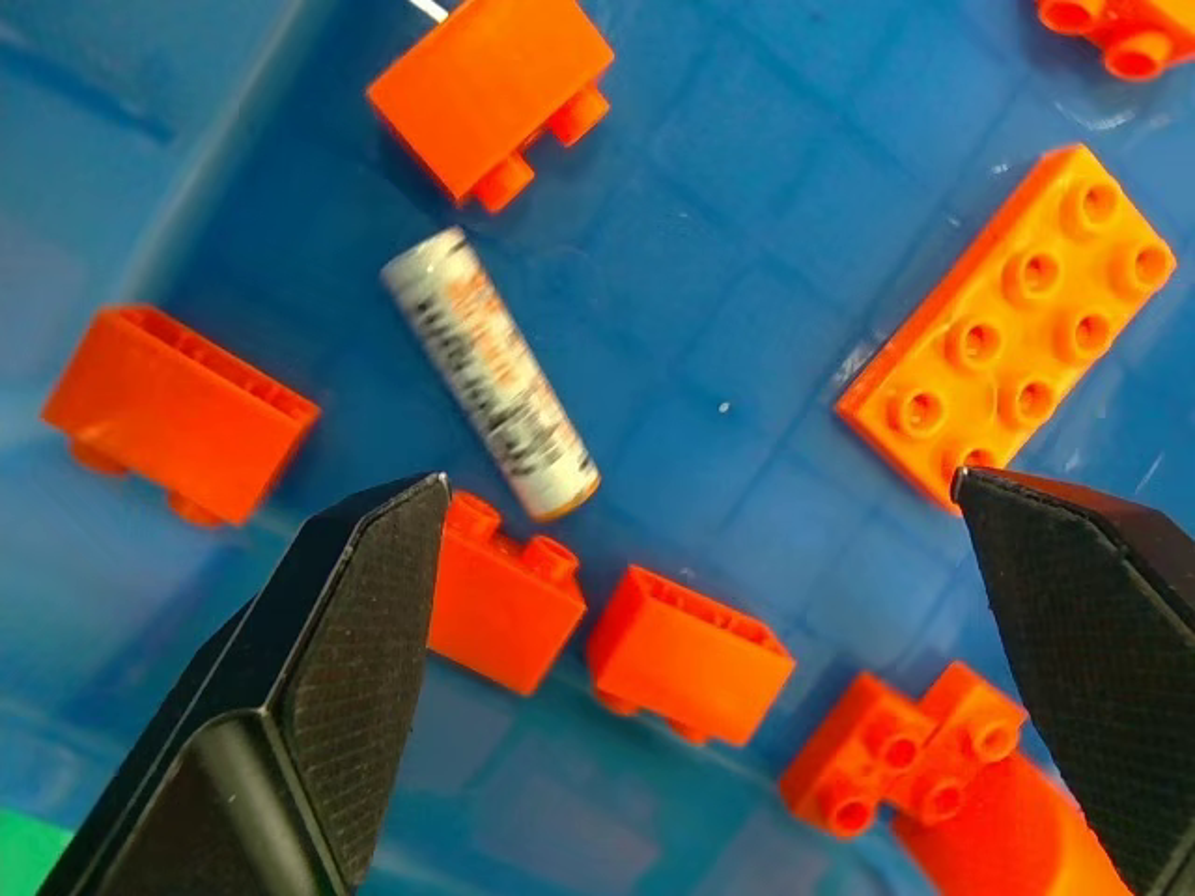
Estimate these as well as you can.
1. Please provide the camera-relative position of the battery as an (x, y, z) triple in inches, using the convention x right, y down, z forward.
(-0.9, -1.0, 4.5)
